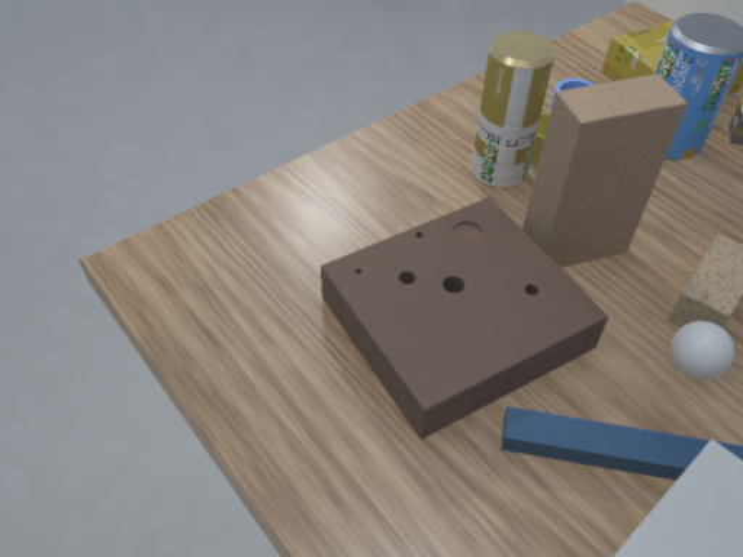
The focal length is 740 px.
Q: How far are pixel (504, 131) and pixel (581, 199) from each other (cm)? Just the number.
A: 10.8
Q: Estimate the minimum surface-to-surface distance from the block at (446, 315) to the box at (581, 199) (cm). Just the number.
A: 1.0
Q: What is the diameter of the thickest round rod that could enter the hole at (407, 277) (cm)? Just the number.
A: 1.4
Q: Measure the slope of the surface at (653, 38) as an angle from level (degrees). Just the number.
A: 0
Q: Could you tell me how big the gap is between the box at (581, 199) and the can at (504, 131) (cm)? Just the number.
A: 6.4
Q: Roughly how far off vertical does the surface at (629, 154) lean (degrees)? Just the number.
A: 0
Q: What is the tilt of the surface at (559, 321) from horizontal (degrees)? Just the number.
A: 0
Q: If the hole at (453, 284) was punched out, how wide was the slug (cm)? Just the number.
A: 1.7
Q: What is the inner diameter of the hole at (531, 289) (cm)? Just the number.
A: 1.1
